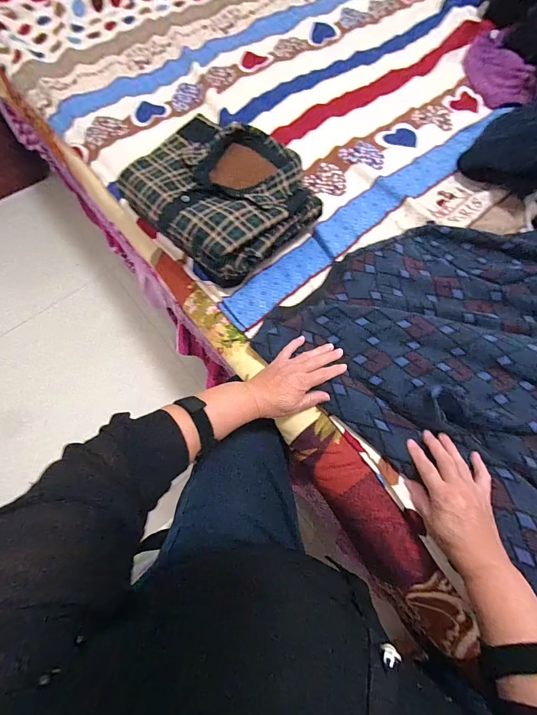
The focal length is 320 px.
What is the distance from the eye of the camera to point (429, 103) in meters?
0.77

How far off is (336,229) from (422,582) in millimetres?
572

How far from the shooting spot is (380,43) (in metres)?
0.88

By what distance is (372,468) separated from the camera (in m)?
0.45

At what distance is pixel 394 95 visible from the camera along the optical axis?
780mm

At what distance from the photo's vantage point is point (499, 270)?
0.55m

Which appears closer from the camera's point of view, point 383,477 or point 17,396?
point 383,477

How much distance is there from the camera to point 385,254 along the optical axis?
56.2 cm

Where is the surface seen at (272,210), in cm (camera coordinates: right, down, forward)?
(0.7, -23.5, 50.7)

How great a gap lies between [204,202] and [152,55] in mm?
681

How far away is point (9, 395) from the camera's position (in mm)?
1070

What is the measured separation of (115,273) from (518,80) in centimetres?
127.7

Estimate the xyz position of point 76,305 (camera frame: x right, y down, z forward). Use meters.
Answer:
(-0.708, -0.193, 1.169)

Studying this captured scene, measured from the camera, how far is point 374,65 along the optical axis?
0.83 meters

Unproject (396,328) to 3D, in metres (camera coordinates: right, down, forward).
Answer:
(0.195, -0.044, 0.484)

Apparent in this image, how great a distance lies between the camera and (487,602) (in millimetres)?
326

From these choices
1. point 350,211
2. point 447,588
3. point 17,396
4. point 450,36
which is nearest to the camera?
point 447,588

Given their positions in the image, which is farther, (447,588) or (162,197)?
(162,197)

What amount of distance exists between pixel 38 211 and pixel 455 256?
168.8 centimetres

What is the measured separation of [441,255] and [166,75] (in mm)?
826

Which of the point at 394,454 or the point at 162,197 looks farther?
the point at 162,197

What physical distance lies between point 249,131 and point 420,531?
2.324 ft

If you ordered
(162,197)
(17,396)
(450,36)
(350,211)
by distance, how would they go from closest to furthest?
(162,197) → (350,211) → (450,36) → (17,396)
